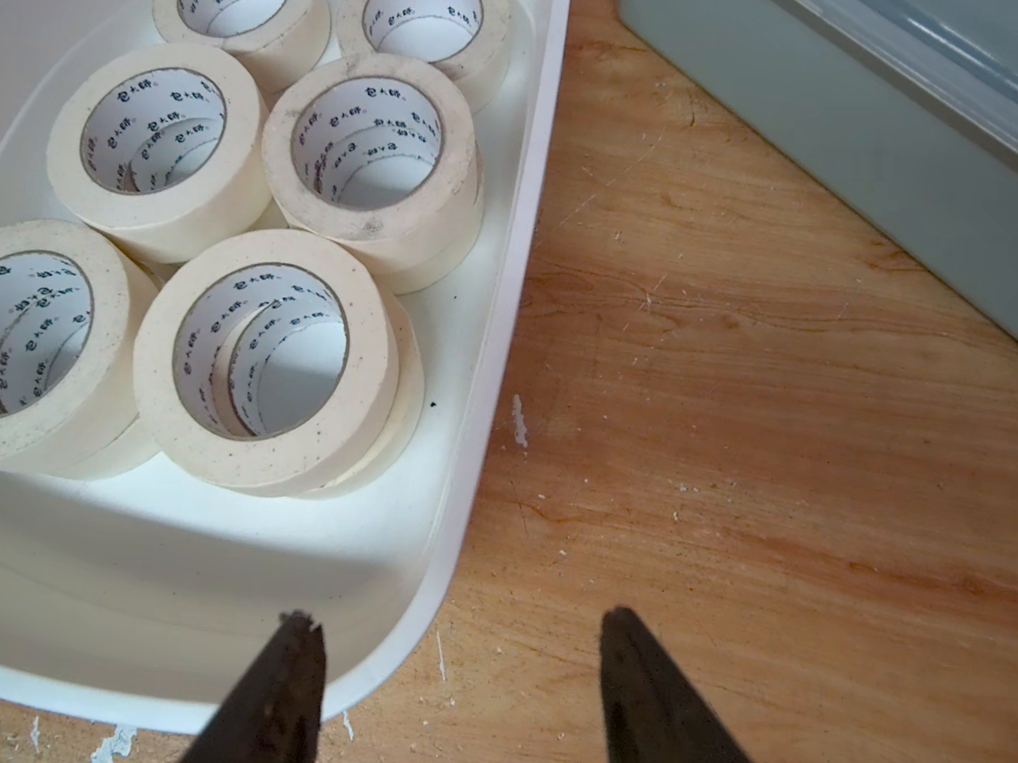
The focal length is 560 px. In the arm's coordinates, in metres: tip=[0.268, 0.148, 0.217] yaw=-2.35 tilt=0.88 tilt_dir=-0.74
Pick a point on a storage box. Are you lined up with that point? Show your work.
Storage box: pixel (977, 17)
Spot straight below the gripper: (479, 609)
Gap right in the image ≈ 0.216 m
Gap up in the image ≈ 0.216 m
Image right, in the arm's axes = (cos(yaw), sin(yaw)) = (cos(-2.35), sin(-2.35)) = (-0.703, -0.711)
Image up, in the arm's axes = (-sin(yaw), cos(yaw)) = (0.711, -0.703)
Move = gap right × image right + gap up × image up = 0.216 × (-0.703, -0.711) + 0.216 × (0.711, -0.703) = (0.002, -0.305) m
Goal = tip + move = (0.268, 0.148) + (0.002, -0.305) = (0.270, -0.157) m
Distance to move = √(0.002² + (-0.305)²) = 0.305 m
Lined up (within 0.02 m)? 0.305 ≥ 0.02, so no
